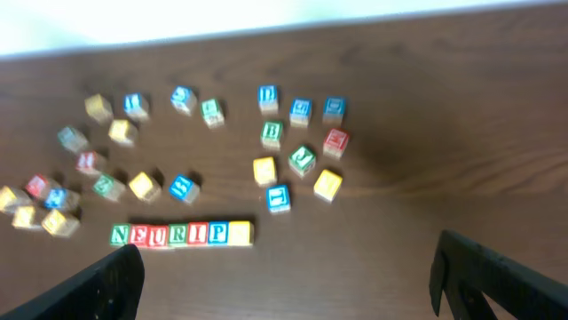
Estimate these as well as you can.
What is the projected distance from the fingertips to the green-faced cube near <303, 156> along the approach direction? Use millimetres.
320

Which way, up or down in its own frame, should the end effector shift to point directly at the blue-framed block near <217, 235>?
down

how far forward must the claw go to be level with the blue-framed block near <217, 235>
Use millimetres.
249

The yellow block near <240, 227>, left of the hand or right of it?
left

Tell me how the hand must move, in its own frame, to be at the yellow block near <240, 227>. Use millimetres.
59 to the left, 182 down, 254 forward

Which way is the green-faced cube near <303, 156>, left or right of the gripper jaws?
right

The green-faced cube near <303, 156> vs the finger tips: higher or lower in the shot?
Higher

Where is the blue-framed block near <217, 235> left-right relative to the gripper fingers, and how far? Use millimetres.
90 to the left

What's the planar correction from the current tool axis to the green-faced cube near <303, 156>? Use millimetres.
30 to the right, 104 down

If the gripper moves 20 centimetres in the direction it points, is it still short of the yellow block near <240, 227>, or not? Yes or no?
Yes

